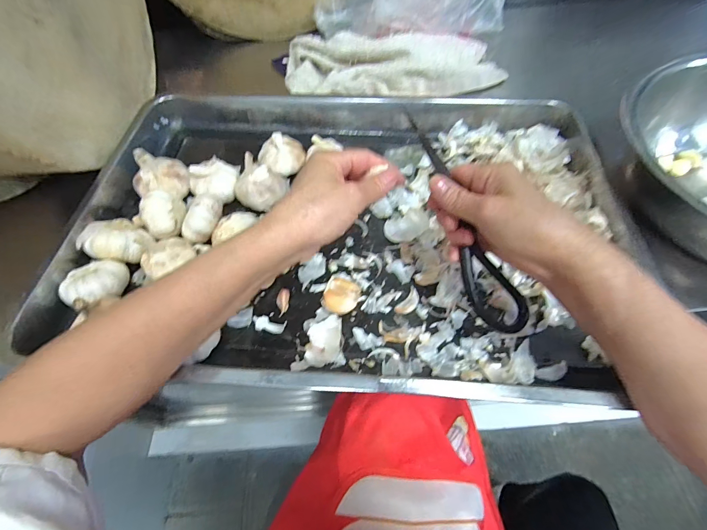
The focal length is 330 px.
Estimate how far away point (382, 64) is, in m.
0.495
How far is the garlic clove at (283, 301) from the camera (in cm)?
34.9
